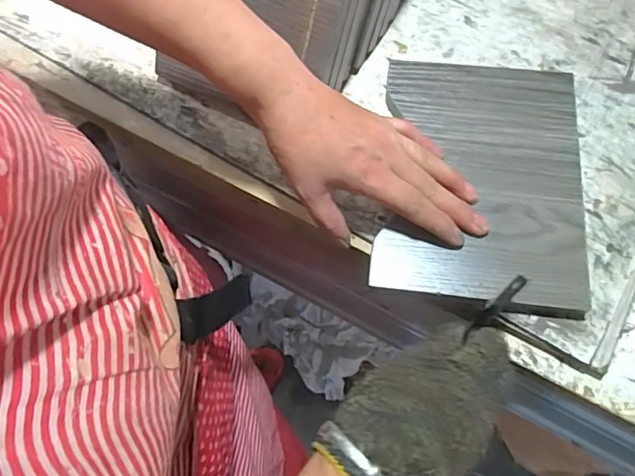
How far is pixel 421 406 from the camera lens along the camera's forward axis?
11.77 inches

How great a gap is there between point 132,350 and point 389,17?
0.356 metres

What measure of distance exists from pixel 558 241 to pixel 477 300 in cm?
7.1

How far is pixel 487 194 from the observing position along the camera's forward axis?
0.369 metres

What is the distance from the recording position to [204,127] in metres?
0.419

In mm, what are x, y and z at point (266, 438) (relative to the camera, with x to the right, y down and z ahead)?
(-59, 233, 606)

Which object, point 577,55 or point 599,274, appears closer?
point 599,274

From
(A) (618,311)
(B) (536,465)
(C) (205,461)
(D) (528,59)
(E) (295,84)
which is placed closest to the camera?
(E) (295,84)

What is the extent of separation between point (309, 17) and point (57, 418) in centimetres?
29.1

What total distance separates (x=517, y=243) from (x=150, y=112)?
0.305 m

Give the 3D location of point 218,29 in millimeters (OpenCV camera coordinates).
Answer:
(-58, -121, 296)

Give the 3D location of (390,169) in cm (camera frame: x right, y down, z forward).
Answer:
(4.8, -4.5, 33.5)

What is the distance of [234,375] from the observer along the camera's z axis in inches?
20.13

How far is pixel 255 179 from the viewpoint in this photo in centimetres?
40.1

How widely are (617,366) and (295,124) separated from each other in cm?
27.1

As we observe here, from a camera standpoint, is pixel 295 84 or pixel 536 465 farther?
pixel 536 465

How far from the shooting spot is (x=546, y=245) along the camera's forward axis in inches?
13.86

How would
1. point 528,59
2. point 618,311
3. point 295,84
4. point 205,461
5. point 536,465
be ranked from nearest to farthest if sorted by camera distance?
point 295,84 → point 618,311 → point 205,461 → point 528,59 → point 536,465

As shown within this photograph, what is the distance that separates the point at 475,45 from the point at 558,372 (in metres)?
0.272

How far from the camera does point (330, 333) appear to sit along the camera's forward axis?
885 millimetres

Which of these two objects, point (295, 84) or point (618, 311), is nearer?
point (295, 84)

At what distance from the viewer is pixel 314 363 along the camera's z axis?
2.950 ft

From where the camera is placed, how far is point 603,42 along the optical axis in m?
0.435
